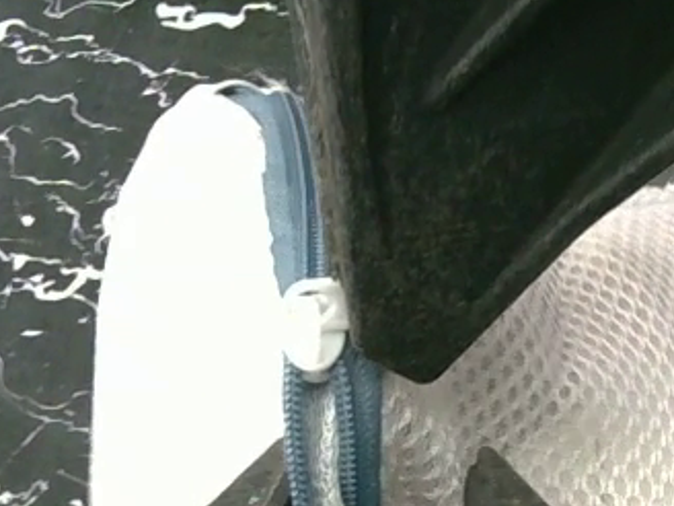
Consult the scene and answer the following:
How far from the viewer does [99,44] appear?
1.516 ft

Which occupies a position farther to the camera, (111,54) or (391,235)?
(111,54)

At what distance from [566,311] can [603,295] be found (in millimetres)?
12

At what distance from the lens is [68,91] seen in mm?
457

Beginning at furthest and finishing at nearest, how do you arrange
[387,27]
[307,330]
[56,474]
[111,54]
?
[111,54], [56,474], [307,330], [387,27]

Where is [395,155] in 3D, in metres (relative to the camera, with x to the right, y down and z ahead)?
(0.006, -0.010, 0.090)

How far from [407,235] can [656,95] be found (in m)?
0.029

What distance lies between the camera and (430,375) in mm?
105

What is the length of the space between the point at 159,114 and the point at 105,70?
0.046m

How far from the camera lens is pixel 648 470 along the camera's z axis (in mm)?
154

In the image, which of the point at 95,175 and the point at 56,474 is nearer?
the point at 56,474

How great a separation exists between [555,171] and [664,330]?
9.0cm

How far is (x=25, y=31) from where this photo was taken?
0.488 metres

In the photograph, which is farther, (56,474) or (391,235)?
(56,474)

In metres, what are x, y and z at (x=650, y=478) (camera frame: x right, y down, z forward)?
(0.057, 0.041, 0.154)

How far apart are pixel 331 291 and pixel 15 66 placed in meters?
0.415

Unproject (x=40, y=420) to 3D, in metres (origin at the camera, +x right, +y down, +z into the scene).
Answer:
(-0.126, 0.072, 0.383)

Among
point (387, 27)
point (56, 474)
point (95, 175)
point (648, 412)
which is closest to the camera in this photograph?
point (387, 27)

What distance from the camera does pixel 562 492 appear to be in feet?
0.487

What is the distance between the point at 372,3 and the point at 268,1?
36.2 cm

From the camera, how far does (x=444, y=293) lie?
99 millimetres

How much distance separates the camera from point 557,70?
0.089 meters

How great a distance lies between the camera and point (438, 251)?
97 millimetres
